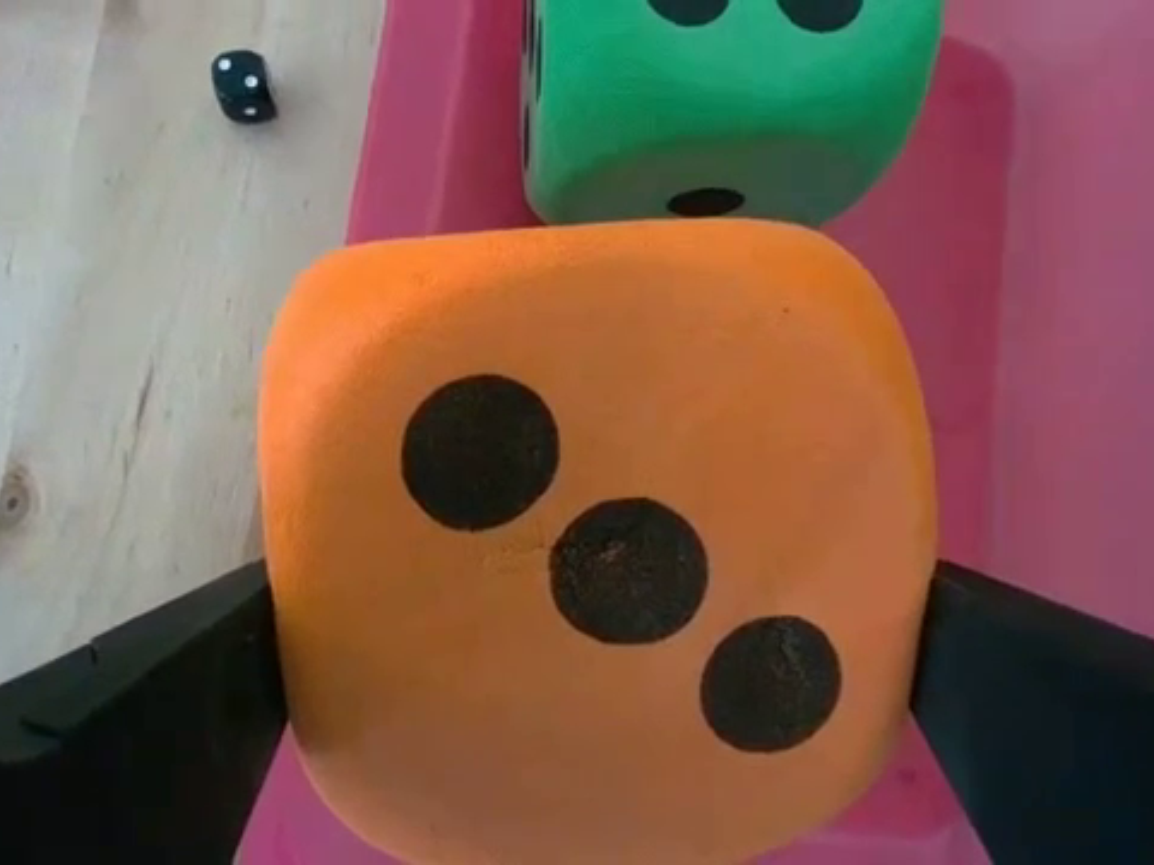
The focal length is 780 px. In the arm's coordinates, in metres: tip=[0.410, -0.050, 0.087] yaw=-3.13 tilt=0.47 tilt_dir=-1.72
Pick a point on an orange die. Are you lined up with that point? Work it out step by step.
Orange die: pixel (599, 457)
Spot straight below the gripper: (601, 575)
Error right in the picture ≈ -0.004 m
Error up in the picture ≈ 0.014 m
Picture right, in the arm's axes = (cos(yaw), sin(yaw)) = (cos(-3.13), sin(-3.13)) = (-1.000, -0.012)
Picture up, in the arm's axes = (-sin(yaw), cos(yaw)) = (0.012, -1.000)
Move = error right × picture right + error up × picture up = -0.004 × (-1.000, -0.012) + 0.014 × (0.012, -1.000) = (0.004, -0.014) m
New position = tip + move = (0.410, -0.050) + (0.004, -0.014) = (0.414, -0.064) m
Length of the move = √(0.004² + (-0.014)²) = 0.015 m
Lined up (within 0.02 m)? 0.015 < 0.02, so yes
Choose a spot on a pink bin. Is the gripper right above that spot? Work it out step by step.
Pink bin: pixel (1054, 231)
Spot straight below the gripper: (601, 575)
Error right in the picture ≈ 0.143 m
Error up in the picture ≈ 0.087 m
Picture right, in the arm's axes = (cos(yaw), sin(yaw)) = (cos(-3.13), sin(-3.13)) = (-1.000, -0.012)
Picture up, in the arm's axes = (-sin(yaw), cos(yaw)) = (0.012, -1.000)
Move = error right × picture right + error up × picture up = 0.143 × (-1.000, -0.012) + 0.087 × (0.012, -1.000) = (-0.142, -0.089) m
New position = tip + move = (0.410, -0.050) + (-0.142, -0.089) = (0.268, -0.139) m
Length of the move = √((-0.142)² + (-0.089)²) = 0.168 m
Lined up (within 0.02 m)? 0.168 ≥ 0.02, so no
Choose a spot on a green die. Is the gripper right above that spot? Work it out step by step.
Green die: pixel (717, 106)
Spot straight below the gripper: (601, 575)
Error right in the picture ≈ 0.028 m
Error up in the picture ≈ 0.085 m
Picture right, in the arm's axes = (cos(yaw), sin(yaw)) = (cos(-3.13), sin(-3.13)) = (-1.000, -0.012)
Picture up, in the arm's axes = (-sin(yaw), cos(yaw)) = (0.012, -1.000)
Move = error right × picture right + error up × picture up = 0.028 × (-1.000, -0.012) + 0.085 × (0.012, -1.000) = (-0.027, -0.085) m
New position = tip + move = (0.410, -0.050) + (-0.027, -0.085) = (0.383, -0.135) m
Length of the move = √((-0.027)² + (-0.085)²) = 0.089 m
Lined up (within 0.02 m)? 0.089 ≥ 0.02, so no
